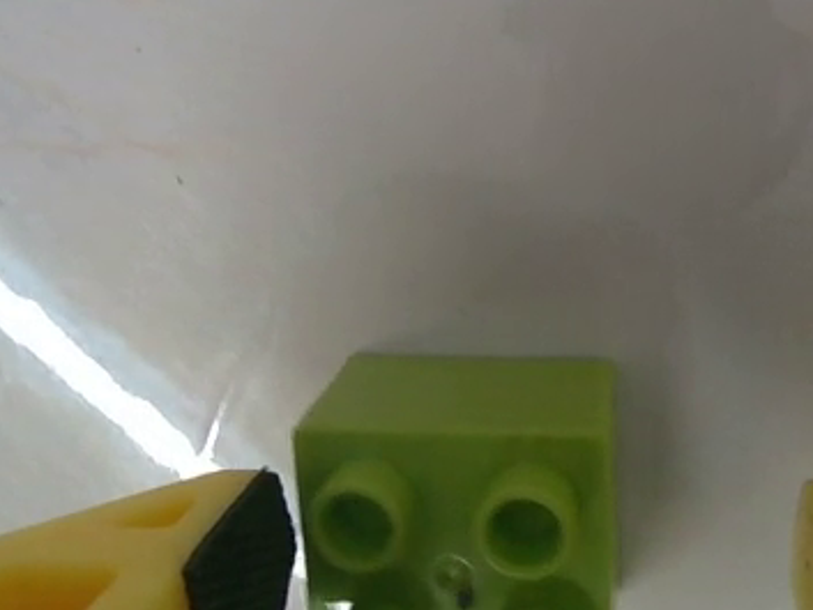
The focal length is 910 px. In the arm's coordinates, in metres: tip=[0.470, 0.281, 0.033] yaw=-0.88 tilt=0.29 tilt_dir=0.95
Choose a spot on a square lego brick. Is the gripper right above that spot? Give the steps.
Square lego brick: pixel (466, 523)
Spot straight below the gripper: (538, 514)
Error right in the image ≈ -0.007 m
Error up in the image ≈ 0.002 m
Image right, in the arm's axes = (cos(yaw), sin(yaw)) = (cos(-0.88), sin(-0.88)) = (0.637, -0.771)
Image up, in the arm's axes = (-sin(yaw), cos(yaw)) = (0.771, 0.637)
Move = error right · image right + error up · image up = -0.007 · (0.637, -0.771) + 0.002 · (0.771, 0.637) = (-0.003, 0.007) m
Target = tip + move = (0.470, 0.281) + (-0.003, 0.007) = (0.467, 0.288) m
Distance to move = √((-0.003)² + 0.007²) = 0.008 m
Lined up (within 0.02 m)? 0.008 < 0.02, so yes
